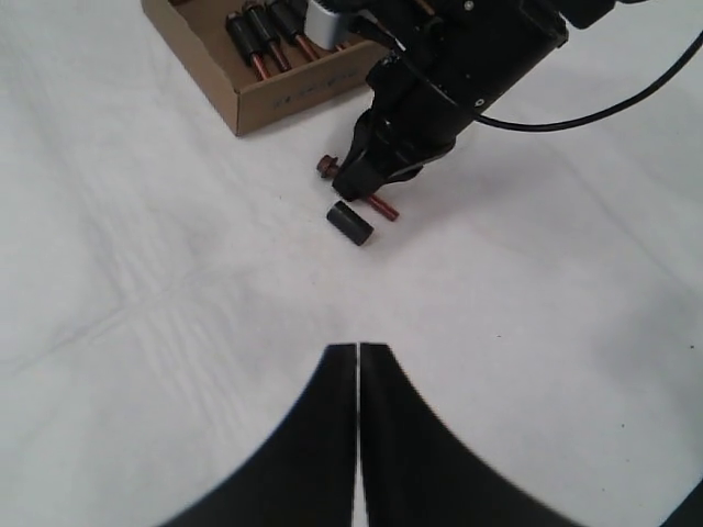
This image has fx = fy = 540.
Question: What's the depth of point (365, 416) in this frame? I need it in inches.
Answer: It's about 3.8 inches away.

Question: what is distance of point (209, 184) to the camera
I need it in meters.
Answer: Somewhere near 0.395 meters.

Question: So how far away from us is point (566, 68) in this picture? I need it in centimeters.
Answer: It's 54.4 centimeters away.

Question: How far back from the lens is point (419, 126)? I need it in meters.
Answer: Around 0.319 meters.

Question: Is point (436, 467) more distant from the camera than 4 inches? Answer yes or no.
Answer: no

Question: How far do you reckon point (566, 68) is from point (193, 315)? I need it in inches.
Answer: That's roughly 16.9 inches.

